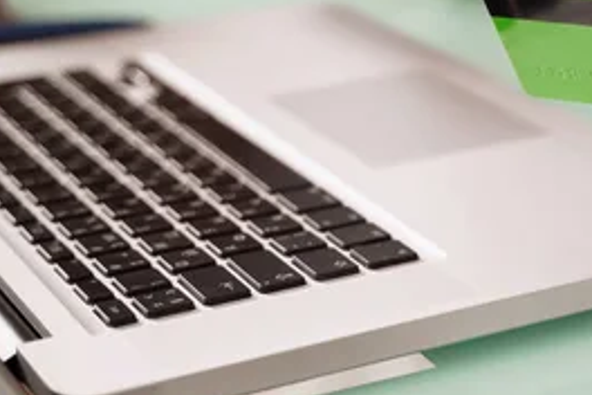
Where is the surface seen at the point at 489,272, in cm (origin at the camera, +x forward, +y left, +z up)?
(56, -7, -3)

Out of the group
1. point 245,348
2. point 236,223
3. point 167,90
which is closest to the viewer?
point 245,348

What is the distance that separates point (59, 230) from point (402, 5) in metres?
0.44

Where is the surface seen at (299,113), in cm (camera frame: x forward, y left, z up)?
(75, 0, 4)

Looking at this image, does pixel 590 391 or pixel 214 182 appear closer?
pixel 590 391

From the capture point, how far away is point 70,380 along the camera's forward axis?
497 millimetres

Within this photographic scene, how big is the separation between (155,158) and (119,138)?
0.04 m

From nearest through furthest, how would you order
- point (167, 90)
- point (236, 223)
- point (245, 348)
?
point (245, 348)
point (236, 223)
point (167, 90)

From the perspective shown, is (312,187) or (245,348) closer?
(245,348)

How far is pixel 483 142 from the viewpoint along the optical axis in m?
0.70

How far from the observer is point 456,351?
55 centimetres

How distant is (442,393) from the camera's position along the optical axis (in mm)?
523

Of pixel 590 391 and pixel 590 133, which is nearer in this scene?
pixel 590 391

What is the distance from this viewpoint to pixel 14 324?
1.79 ft

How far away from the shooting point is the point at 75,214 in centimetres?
63

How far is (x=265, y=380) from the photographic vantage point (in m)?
0.51

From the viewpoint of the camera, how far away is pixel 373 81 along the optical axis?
0.80 meters

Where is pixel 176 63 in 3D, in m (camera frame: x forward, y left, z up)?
(0.83, 0.06, 0.07)

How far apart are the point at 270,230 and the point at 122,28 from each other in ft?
1.15

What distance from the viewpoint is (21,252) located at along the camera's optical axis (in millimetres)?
599

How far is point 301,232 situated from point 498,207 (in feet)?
0.28

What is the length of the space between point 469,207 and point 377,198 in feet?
0.13

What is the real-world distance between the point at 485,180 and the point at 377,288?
0.40ft
